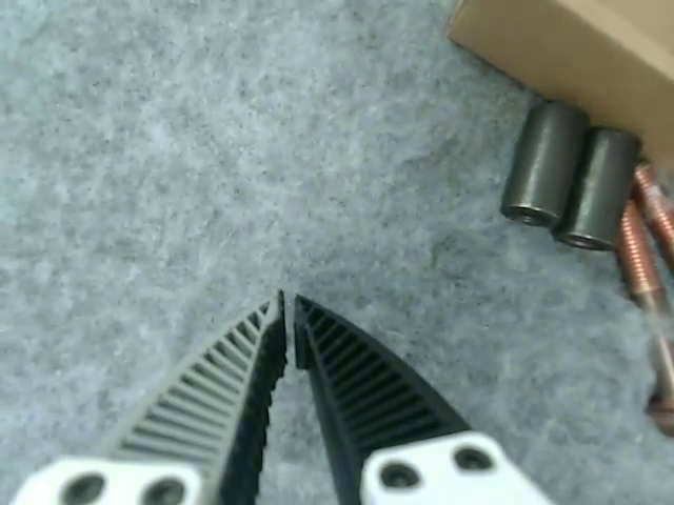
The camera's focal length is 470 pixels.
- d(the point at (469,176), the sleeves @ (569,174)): 2.9cm.
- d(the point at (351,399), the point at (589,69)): 10.7cm.
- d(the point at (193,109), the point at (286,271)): 5.7cm.
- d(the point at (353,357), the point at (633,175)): 10.6cm.
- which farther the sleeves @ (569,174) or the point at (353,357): The sleeves @ (569,174).
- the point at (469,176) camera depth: 15.2cm.
